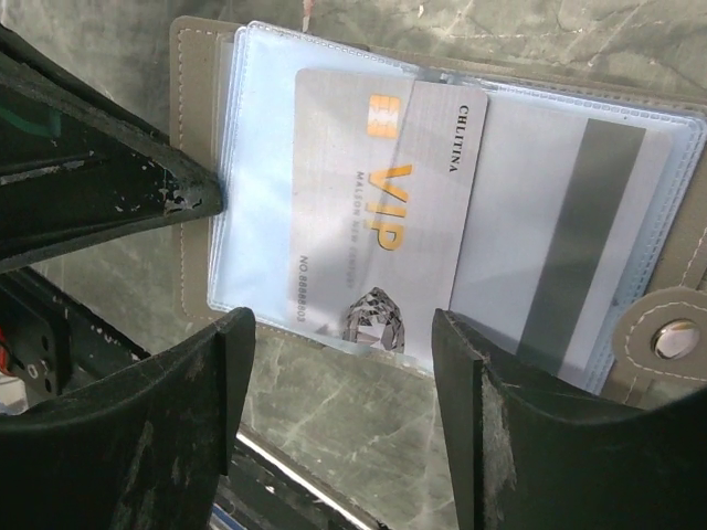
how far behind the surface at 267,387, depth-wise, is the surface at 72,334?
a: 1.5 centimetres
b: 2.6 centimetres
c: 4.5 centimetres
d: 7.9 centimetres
d: 7.9 centimetres
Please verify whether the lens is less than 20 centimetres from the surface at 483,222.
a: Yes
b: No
a: Yes
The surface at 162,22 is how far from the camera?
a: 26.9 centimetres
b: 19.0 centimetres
b: 19.0 centimetres
